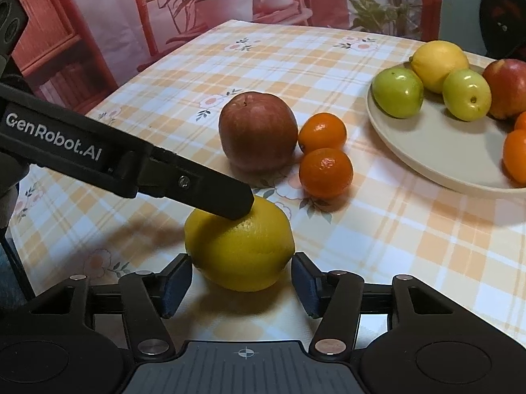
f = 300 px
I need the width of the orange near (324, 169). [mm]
37 mm, roughly.

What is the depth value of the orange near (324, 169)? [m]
Looks like 0.191 m.

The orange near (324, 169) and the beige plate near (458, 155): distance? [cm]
It comes to 12.0 cm.

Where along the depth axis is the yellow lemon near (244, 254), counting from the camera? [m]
Approximately 0.132 m.

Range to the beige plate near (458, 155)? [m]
About 0.194 m.

